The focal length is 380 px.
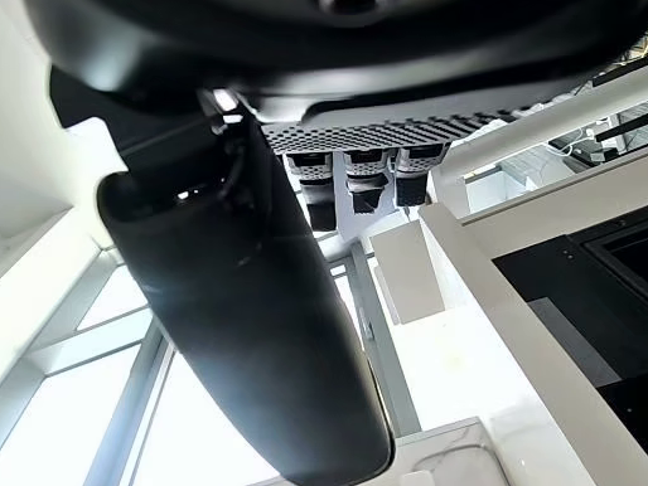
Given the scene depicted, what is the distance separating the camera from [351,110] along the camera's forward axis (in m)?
0.064

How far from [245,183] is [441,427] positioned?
3.213 feet

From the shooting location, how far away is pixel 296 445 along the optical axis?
88 mm

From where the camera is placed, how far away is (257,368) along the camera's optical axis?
79 mm

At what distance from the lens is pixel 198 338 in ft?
0.248

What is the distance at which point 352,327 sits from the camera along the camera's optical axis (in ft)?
0.286

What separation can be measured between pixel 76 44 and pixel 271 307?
0.052 m

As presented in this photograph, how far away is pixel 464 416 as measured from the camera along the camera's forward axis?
1008mm

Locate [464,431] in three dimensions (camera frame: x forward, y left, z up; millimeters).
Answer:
(860, -315, -425)

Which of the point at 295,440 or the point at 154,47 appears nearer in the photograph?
the point at 154,47

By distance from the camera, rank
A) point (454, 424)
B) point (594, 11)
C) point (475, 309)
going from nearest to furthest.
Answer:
1. point (594, 11)
2. point (475, 309)
3. point (454, 424)

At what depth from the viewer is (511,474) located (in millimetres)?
674

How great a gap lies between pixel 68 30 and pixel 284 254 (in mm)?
46

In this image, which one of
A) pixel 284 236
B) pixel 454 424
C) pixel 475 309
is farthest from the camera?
pixel 454 424

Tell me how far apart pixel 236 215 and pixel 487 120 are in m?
0.046

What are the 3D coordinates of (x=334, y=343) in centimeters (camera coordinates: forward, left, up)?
(8.1, -0.2, -2.2)

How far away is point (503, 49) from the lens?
54mm

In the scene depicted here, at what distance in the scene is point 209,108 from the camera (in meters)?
0.061

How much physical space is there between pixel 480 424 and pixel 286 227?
3.094 feet

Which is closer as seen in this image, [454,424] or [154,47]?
[154,47]

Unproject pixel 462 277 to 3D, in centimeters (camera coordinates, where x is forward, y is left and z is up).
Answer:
(45.0, -16.1, -4.1)

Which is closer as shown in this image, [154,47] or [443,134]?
[154,47]

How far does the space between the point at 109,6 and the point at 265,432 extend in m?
0.084
